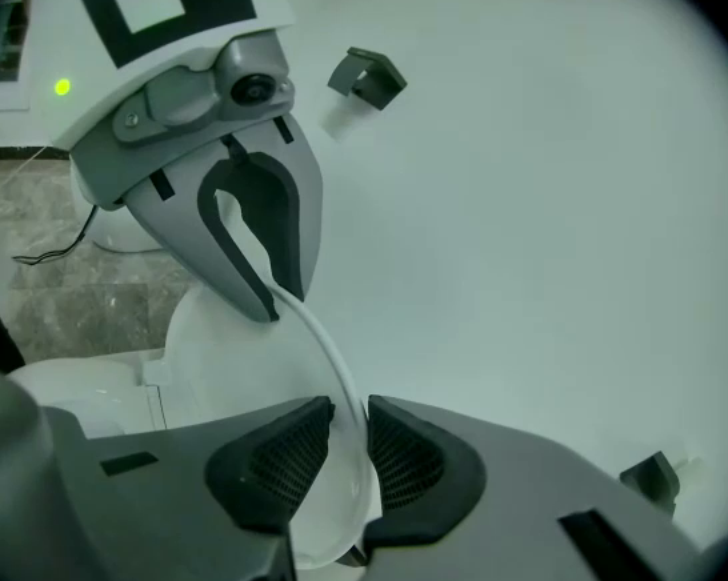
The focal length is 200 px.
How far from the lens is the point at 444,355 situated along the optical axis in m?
0.376

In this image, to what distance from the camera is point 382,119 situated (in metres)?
0.429

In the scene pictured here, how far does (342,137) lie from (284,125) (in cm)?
53.6

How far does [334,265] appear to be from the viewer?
0.530 metres

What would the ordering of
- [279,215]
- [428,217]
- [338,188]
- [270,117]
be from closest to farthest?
[270,117]
[279,215]
[428,217]
[338,188]

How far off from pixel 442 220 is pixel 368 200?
0.185 m

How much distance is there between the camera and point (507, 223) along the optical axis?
0.306 metres

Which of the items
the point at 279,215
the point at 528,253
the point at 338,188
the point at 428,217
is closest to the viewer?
the point at 279,215

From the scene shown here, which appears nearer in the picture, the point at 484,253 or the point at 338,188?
the point at 484,253

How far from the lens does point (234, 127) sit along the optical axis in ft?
0.224

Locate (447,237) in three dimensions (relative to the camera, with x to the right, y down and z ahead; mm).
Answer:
(160, -101, 370)

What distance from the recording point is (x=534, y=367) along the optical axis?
283mm

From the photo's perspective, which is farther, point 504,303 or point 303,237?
point 504,303

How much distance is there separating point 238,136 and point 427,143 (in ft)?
1.421

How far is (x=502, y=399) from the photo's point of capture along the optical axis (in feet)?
1.017

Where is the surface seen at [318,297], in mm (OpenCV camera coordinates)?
(-131, 21, 562)

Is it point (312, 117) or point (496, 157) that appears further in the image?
point (312, 117)

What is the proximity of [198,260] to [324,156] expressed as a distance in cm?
60.7

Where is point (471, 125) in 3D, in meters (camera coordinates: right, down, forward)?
(0.220, -0.332, 0.320)

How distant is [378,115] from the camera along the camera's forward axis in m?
0.434

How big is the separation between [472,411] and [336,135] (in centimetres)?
77.4

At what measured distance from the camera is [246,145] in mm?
81

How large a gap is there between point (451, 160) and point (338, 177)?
297 mm
